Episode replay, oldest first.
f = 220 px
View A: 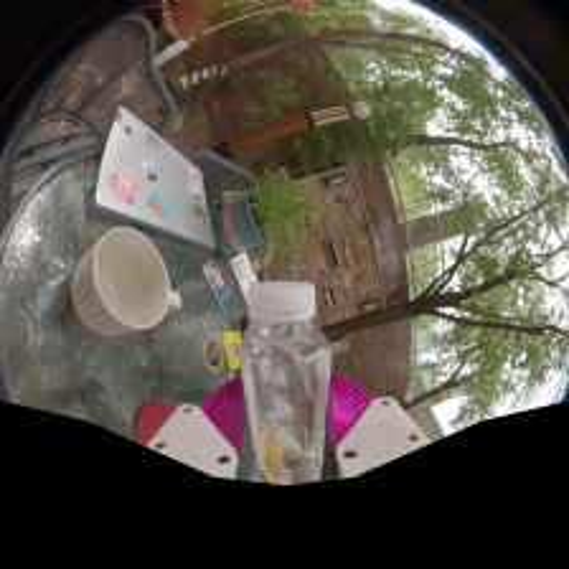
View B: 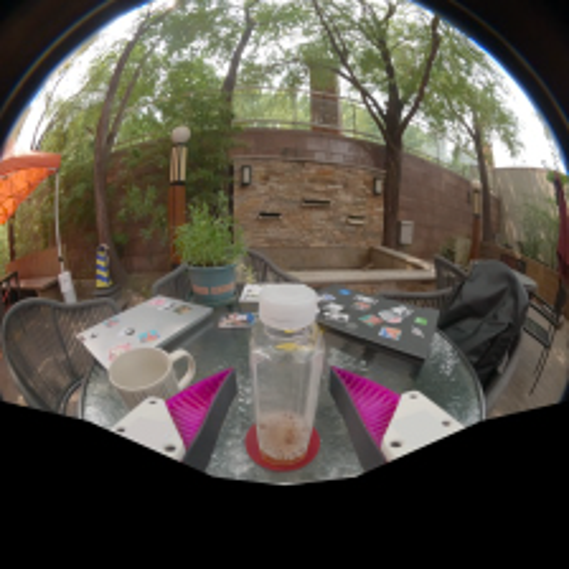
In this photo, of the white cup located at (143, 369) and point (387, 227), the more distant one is point (387, 227).
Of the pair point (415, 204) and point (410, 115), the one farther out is point (415, 204).
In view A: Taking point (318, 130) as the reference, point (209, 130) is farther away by 0.49 m.
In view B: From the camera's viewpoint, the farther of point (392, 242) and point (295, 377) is point (392, 242).
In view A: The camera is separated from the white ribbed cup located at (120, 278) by 0.19 m.
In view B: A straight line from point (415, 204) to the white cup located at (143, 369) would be 4.67 m long.
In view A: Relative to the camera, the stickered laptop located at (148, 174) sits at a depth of 0.28 m.
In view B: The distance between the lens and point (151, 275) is 3.16 m.
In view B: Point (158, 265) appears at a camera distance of 3.16 m.
